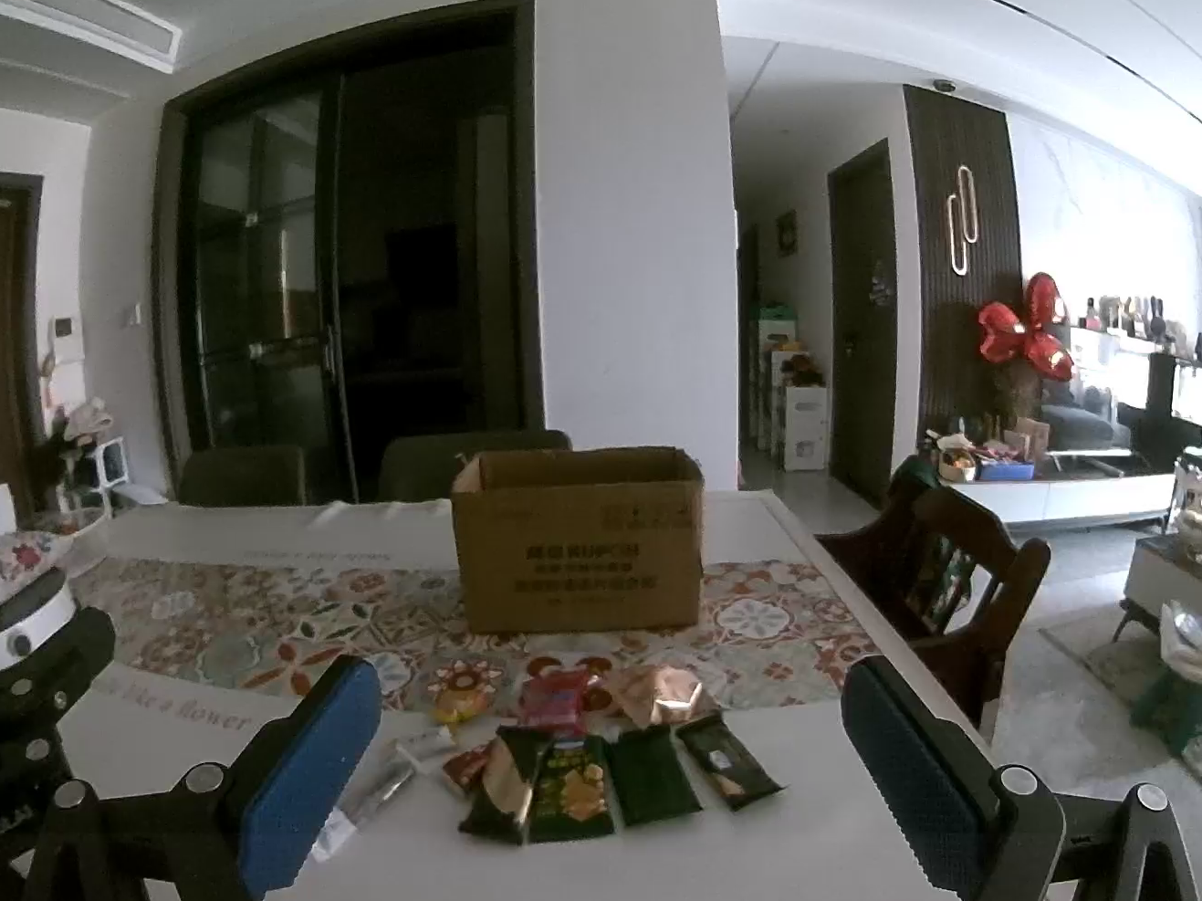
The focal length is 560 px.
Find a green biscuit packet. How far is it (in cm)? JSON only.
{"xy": [651, 787], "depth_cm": 32.4}
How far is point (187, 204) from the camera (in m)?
1.511
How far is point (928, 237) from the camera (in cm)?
218.1
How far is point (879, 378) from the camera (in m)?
2.906
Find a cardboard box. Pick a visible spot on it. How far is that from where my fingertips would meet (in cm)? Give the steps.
Where the fingertips would meet: at (616, 645), depth ≈ 12.9 cm
Cardboard box: at (565, 539), depth ≈ 50.1 cm
Forward = object depth − fingertip depth = 50.1 − 12.9 = 37.2 cm
Right of the fingertips ≈ -4.3 cm
Down from the fingertips ≈ 0.8 cm
Straight-line distance = √(forward² + right² + down²) = √(37.2² + (-4.3)² + 0.8²) = 37.5 cm
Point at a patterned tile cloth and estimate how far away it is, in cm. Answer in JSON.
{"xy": [773, 638], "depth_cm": 50.7}
